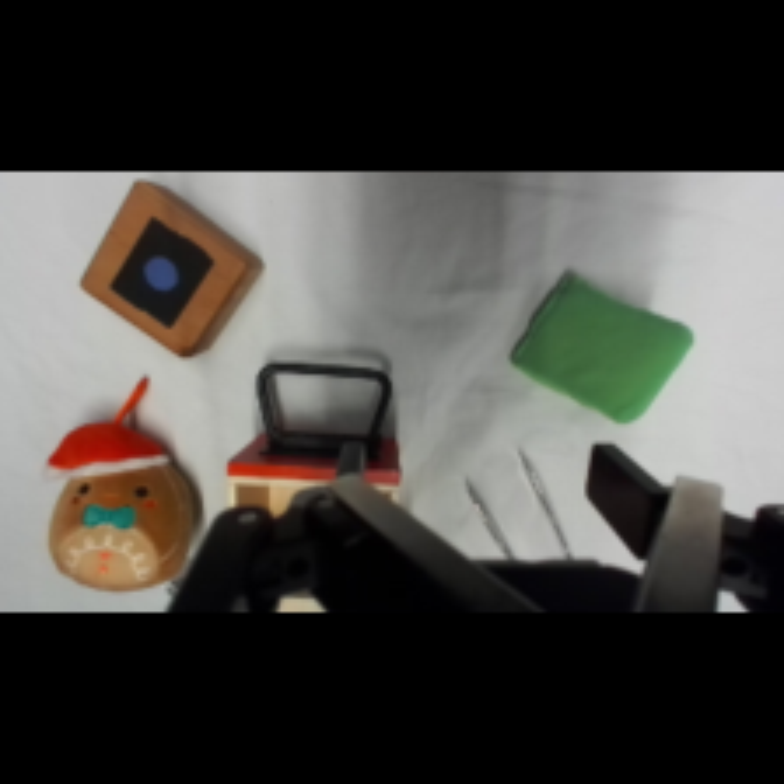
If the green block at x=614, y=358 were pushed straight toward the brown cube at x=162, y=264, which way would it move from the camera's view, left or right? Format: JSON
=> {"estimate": "left"}
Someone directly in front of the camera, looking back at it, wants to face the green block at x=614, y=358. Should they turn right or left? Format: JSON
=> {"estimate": "left"}
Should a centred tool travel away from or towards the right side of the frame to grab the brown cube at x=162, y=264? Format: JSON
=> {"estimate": "away from"}
